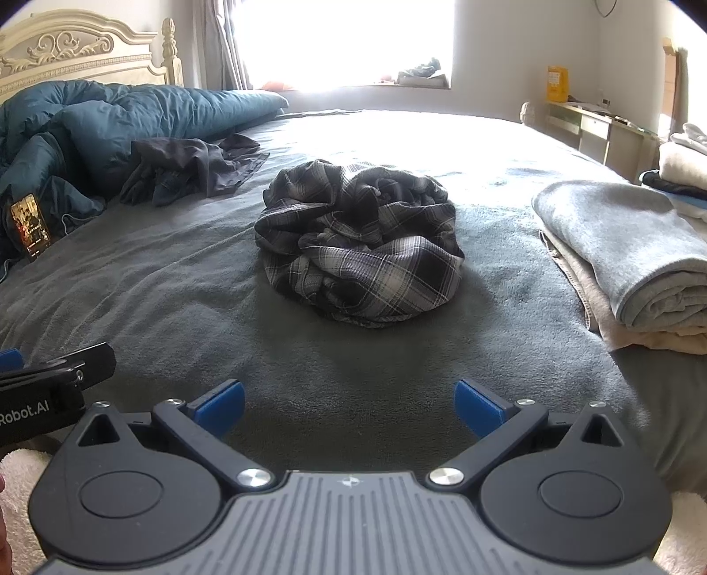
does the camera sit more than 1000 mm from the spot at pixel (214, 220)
no
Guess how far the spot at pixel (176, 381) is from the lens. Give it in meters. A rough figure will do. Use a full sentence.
Along the camera's viewing axis, the spot at pixel (176, 381) is 0.24 m out.
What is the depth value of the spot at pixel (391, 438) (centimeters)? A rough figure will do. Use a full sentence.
Measured from the camera, the spot at pixel (391, 438) is 20 cm away.
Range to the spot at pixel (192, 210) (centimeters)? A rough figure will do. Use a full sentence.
From where the picture was taken, the spot at pixel (192, 210) is about 52 cm away.
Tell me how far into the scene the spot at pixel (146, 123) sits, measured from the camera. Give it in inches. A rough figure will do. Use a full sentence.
The spot at pixel (146, 123) sits 28 in from the camera.
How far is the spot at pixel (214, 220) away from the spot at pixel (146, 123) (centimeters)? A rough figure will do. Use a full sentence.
The actual distance between the spot at pixel (214, 220) and the spot at pixel (146, 123) is close to 61 cm.
